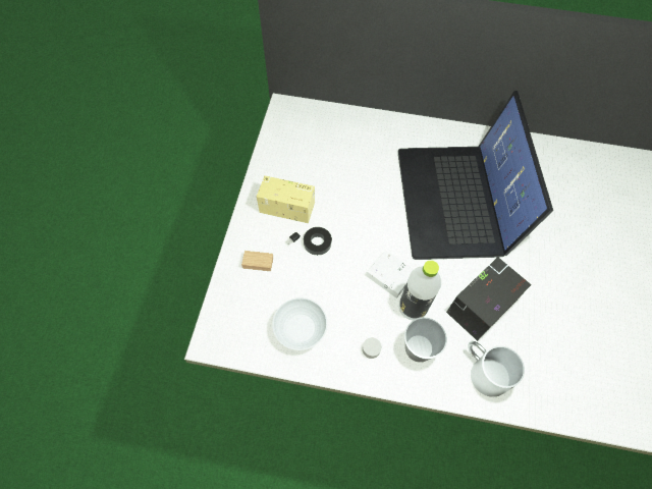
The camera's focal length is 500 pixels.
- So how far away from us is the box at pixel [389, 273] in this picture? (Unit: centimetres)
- About 114 cm from the camera.
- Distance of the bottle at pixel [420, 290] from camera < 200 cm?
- Yep.
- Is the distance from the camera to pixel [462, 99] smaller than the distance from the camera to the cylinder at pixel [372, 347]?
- Nope.
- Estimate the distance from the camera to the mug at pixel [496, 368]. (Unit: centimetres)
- 107 cm from the camera.
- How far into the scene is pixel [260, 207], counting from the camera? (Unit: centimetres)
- 122 cm, roughly.
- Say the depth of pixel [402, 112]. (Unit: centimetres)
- It's 141 cm away.
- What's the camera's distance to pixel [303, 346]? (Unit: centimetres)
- Pixel [303, 346] sits about 107 cm away.
